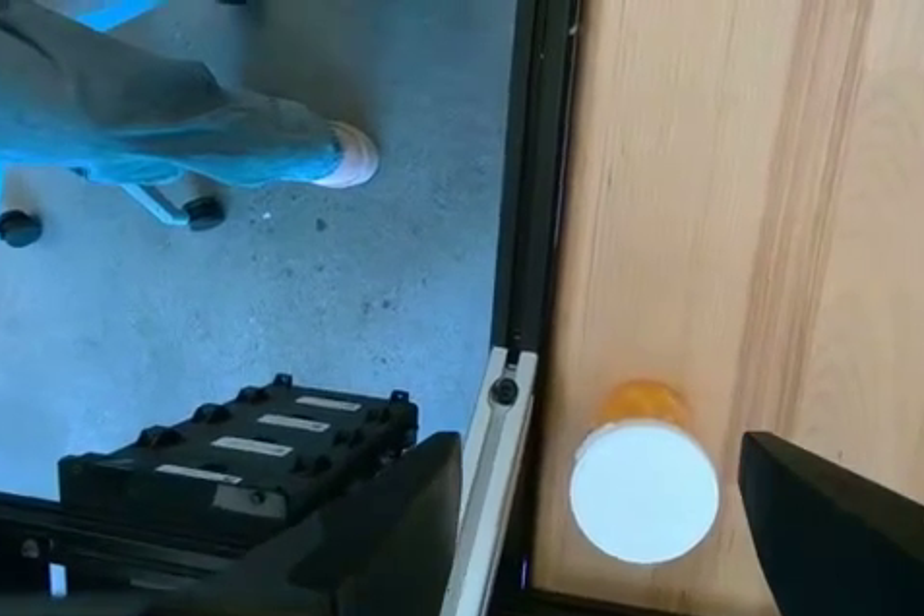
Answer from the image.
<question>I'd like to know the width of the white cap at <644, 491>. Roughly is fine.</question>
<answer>4 cm</answer>
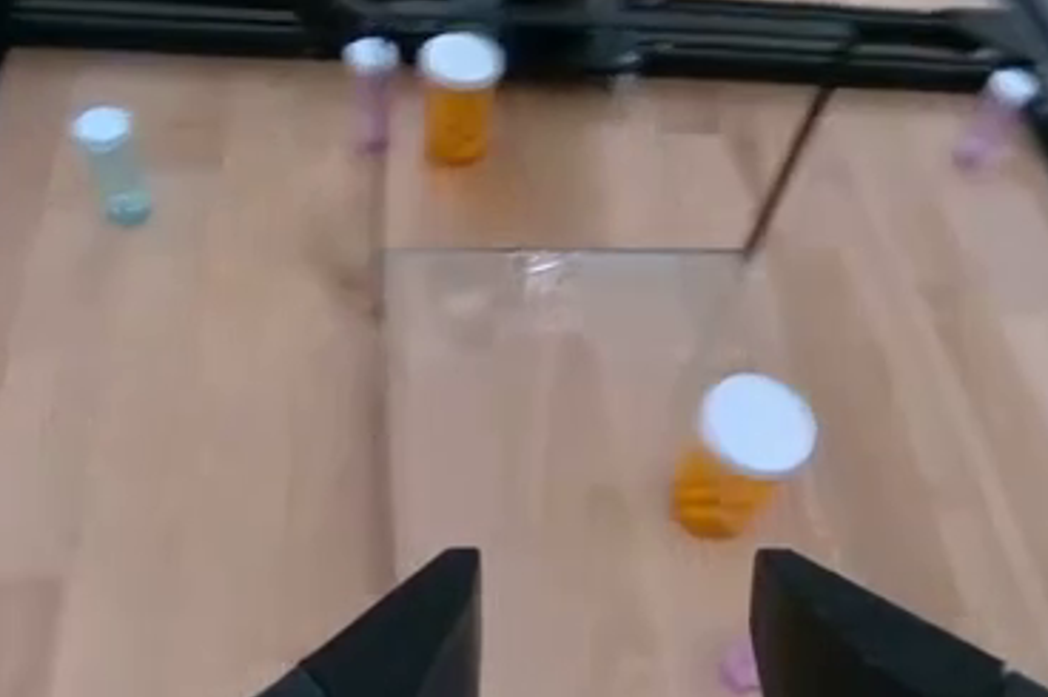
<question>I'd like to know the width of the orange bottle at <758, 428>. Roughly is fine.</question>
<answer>4 cm</answer>
